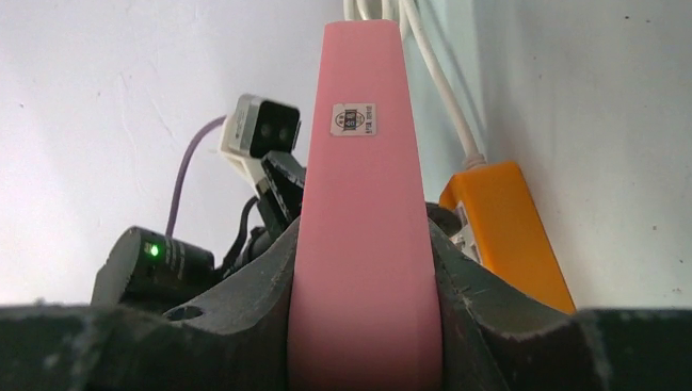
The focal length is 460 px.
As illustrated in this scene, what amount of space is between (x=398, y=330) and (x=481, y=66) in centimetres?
18.8

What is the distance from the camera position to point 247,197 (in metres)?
0.719

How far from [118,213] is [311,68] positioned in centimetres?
35.7

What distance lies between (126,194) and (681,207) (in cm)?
69.9

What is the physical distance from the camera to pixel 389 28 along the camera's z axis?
183mm

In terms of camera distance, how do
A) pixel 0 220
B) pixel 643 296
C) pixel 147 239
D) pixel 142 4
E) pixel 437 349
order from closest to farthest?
pixel 437 349 → pixel 643 296 → pixel 147 239 → pixel 142 4 → pixel 0 220

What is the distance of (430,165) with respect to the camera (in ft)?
1.206

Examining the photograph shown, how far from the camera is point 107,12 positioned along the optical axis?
59.6 cm

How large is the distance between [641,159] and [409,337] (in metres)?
0.101

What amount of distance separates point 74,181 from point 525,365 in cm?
74.1

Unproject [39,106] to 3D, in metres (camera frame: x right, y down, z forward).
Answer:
(-0.410, -0.121, 0.624)

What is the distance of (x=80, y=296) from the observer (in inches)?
28.87

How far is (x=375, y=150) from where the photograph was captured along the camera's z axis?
0.423 feet

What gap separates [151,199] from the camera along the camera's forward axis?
2.283 feet

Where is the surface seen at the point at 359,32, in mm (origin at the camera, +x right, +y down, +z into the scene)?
(6, -65, 180)

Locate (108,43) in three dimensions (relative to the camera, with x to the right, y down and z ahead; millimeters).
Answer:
(-314, -202, 609)

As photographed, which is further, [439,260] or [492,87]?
[492,87]

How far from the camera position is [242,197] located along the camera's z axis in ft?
2.355

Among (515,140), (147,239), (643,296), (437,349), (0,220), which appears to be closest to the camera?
(437,349)

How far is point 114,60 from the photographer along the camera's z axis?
2.026 ft

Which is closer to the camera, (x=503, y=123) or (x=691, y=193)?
(x=691, y=193)

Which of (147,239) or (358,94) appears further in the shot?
(147,239)
